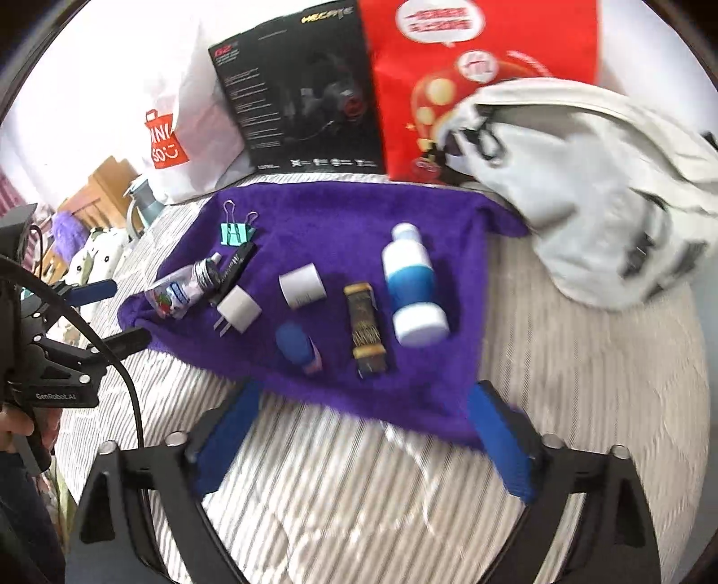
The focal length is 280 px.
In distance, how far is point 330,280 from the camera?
246mm

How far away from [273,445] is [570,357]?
246mm

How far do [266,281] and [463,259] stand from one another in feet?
0.611

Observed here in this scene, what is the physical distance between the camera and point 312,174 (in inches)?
14.16

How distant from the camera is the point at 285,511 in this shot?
15.4cm

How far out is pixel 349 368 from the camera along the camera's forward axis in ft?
0.659

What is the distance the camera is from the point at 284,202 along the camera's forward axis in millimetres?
299

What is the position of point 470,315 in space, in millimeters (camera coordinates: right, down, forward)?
(72, 7, 179)

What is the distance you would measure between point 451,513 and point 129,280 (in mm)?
517

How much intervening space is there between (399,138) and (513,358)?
0.251 metres

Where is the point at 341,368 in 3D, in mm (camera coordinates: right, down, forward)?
(-18, 47, 202)

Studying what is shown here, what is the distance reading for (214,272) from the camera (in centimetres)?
24.6

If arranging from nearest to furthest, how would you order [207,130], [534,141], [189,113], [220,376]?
1. [534,141]
2. [220,376]
3. [189,113]
4. [207,130]

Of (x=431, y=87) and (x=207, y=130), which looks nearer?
(x=431, y=87)

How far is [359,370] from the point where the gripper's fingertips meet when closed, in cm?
6.2

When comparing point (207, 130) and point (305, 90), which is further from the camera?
point (207, 130)

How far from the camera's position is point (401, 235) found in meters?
0.235

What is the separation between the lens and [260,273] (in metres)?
0.264

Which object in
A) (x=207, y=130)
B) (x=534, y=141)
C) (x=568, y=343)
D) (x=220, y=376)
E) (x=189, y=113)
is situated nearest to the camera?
(x=534, y=141)

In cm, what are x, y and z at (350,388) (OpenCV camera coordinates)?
(-1.0, 5.8, 19.0)

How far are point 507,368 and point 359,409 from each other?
11.7cm

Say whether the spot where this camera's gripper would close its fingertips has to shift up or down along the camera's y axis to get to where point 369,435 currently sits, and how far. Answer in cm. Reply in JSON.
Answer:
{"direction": "down", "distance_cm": 5.4}

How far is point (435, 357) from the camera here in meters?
0.194

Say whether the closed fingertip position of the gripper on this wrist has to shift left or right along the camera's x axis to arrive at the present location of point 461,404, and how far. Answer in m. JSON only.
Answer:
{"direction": "right", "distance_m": 0.053}

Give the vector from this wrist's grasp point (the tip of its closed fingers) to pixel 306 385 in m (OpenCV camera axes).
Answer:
(-0.038, 0.013, 0.036)

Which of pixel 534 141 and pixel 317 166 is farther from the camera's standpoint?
pixel 317 166

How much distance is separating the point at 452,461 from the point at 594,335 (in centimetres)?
16.7
